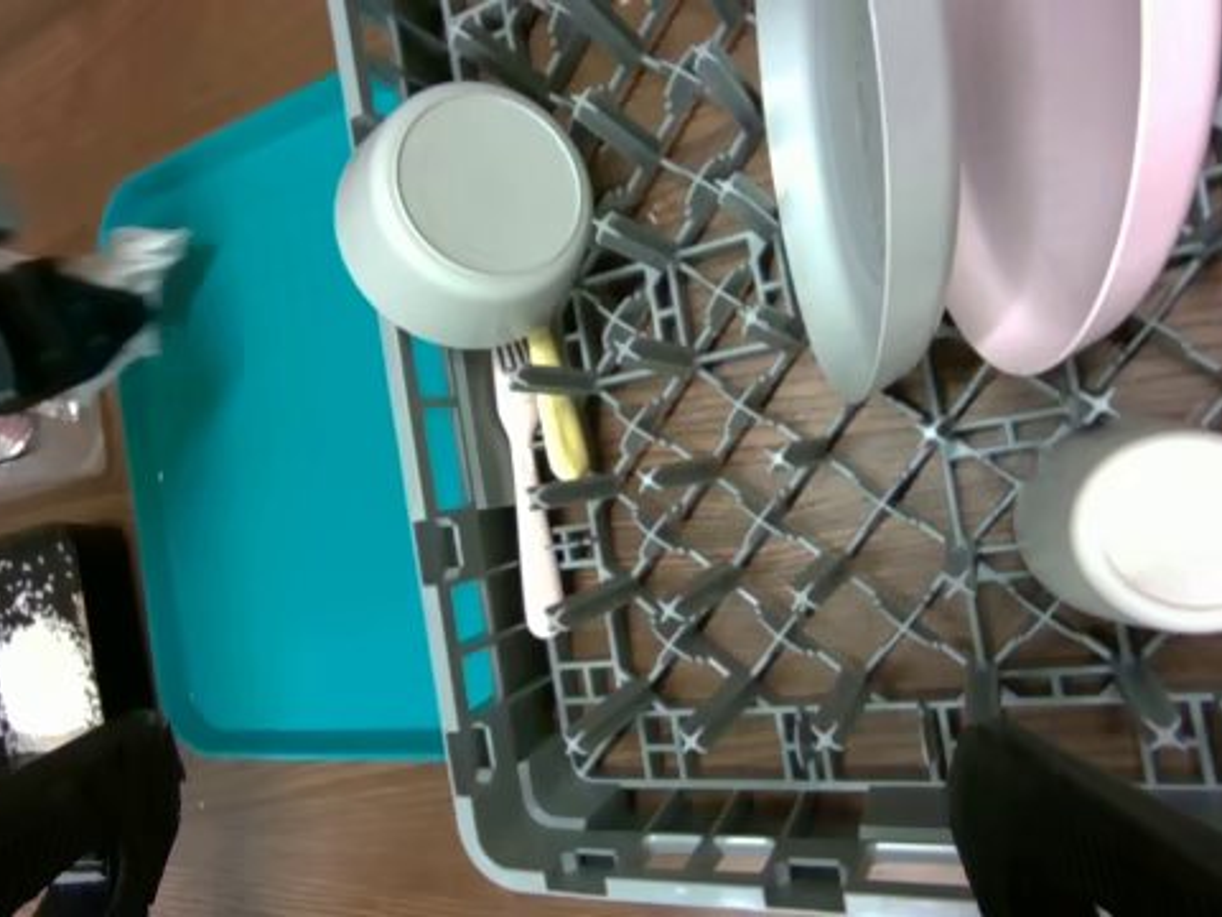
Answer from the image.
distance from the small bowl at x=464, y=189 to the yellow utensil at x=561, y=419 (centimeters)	11.9
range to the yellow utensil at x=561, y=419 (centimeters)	40.7
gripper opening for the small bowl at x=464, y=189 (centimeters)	10.7
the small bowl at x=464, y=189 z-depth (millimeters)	344
